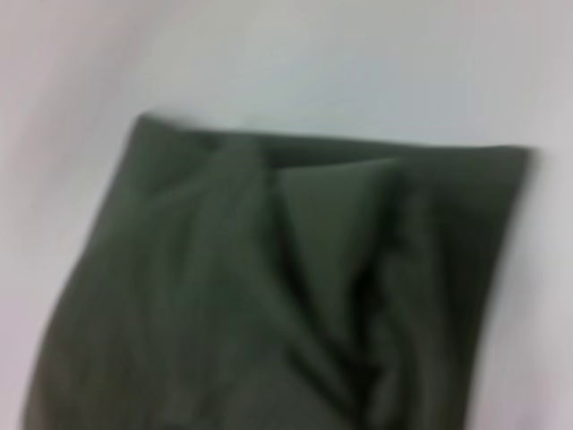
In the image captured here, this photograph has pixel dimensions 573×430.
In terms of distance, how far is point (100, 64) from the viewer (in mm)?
422

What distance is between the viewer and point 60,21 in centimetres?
46.2

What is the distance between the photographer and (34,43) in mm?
471

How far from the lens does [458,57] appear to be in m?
0.288

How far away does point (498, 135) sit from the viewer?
0.882ft

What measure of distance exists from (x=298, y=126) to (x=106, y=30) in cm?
20.5

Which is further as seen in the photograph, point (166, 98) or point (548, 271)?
point (166, 98)

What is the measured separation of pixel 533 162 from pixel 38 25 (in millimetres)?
422

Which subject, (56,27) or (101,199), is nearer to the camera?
(101,199)

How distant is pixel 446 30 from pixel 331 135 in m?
0.083

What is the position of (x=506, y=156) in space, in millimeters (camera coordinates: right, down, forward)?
(102, -29, 262)

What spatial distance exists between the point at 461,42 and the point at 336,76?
7.0cm

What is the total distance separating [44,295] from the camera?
384 mm

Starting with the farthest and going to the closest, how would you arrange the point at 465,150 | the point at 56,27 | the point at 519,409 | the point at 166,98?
the point at 56,27
the point at 166,98
the point at 465,150
the point at 519,409

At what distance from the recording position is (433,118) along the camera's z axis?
28.4 cm

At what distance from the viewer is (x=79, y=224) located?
388 mm

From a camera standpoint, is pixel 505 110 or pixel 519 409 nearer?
pixel 519 409

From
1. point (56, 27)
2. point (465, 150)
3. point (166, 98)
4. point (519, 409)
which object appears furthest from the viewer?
point (56, 27)

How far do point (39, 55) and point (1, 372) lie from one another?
0.257m

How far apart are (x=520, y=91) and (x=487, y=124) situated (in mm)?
22

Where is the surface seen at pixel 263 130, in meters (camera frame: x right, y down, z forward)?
(-0.017, -0.053, 0.329)

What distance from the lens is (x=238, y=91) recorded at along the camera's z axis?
0.346 meters

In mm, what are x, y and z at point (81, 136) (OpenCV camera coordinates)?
(-158, -61, 411)
